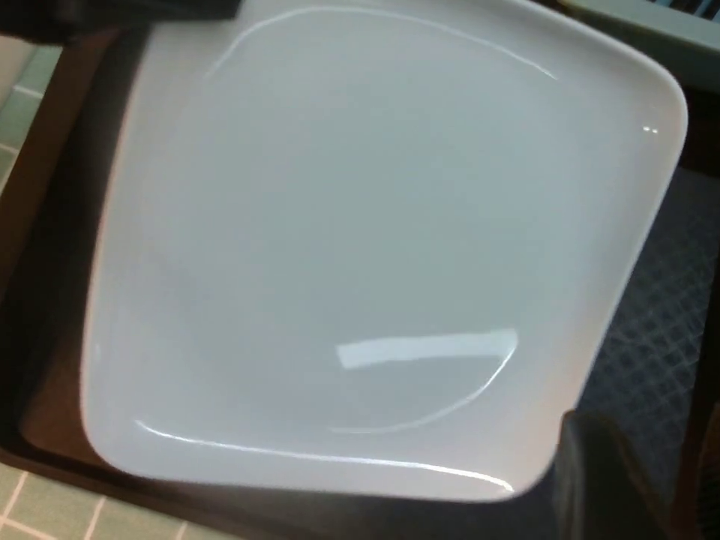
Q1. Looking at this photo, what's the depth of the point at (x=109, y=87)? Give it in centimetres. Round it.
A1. I'd estimate 42 centimetres.

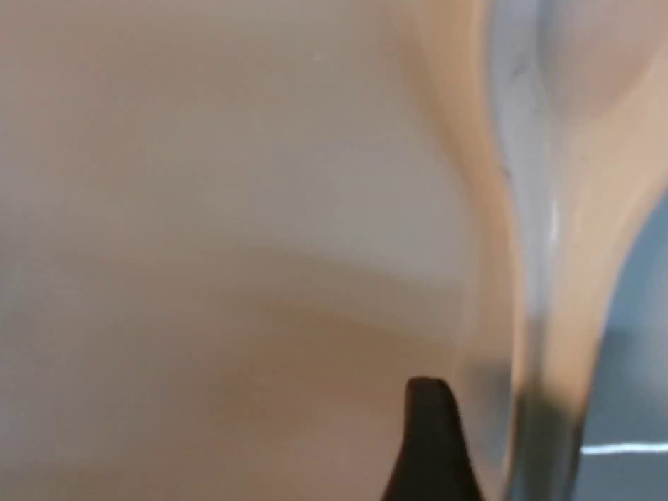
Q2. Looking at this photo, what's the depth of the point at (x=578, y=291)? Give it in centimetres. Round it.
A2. I'd estimate 12 centimetres.

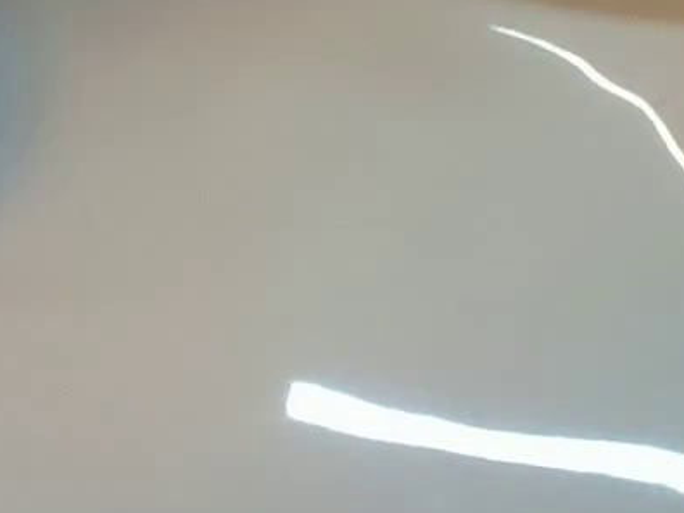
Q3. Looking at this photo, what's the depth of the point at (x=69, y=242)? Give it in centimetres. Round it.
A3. I'd estimate 39 centimetres.

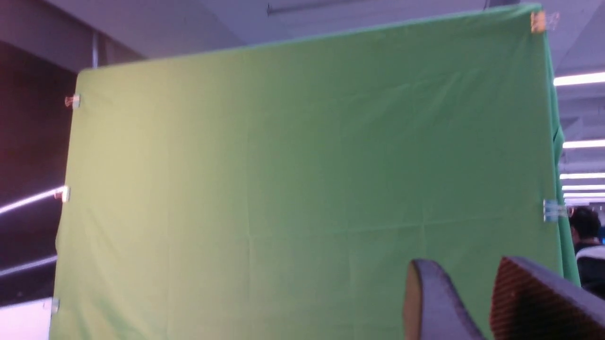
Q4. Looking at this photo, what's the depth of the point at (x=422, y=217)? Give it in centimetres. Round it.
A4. I'd estimate 71 centimetres.

